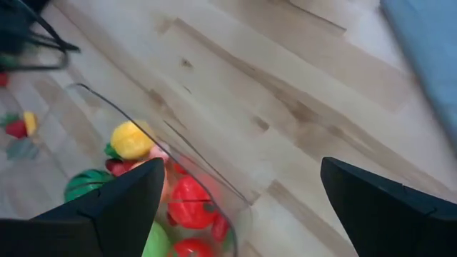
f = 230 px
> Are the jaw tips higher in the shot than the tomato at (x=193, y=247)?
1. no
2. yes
2
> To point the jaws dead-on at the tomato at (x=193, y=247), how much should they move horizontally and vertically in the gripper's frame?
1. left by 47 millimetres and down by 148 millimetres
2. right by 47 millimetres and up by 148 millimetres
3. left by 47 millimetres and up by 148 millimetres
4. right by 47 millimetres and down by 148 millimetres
1
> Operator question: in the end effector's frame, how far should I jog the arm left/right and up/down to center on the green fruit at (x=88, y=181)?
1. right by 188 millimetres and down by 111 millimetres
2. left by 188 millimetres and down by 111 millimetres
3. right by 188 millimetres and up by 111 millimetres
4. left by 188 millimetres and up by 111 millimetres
2
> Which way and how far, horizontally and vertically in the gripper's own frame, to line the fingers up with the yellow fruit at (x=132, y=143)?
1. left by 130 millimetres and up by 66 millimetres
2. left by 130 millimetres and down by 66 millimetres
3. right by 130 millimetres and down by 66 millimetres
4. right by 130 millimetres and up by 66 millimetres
2
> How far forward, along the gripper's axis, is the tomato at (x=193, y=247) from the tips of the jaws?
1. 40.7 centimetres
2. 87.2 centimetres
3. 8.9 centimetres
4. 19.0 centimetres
3
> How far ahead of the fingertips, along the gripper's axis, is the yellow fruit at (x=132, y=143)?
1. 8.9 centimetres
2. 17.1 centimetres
2
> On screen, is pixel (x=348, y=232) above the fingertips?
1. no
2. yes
1
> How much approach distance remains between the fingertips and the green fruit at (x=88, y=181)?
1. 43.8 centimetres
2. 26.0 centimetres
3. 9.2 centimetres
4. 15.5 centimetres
4
